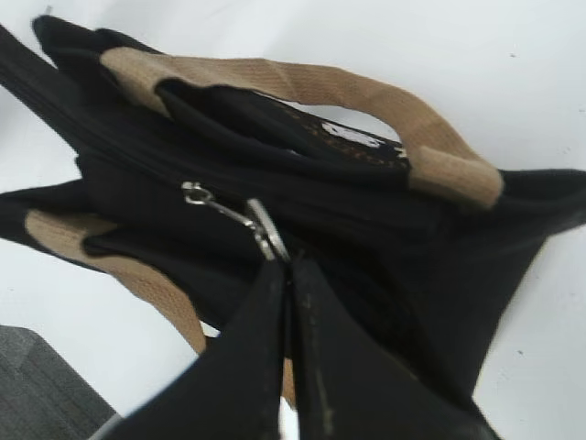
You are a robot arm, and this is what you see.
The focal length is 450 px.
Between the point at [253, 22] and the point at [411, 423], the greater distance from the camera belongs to the point at [253, 22].
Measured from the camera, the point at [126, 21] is 16.0 inches away.
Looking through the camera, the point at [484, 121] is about 12.0 inches away.
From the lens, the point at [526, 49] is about 11.7 inches away.
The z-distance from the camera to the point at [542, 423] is 11.2 inches.
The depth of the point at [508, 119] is 11.8 inches.
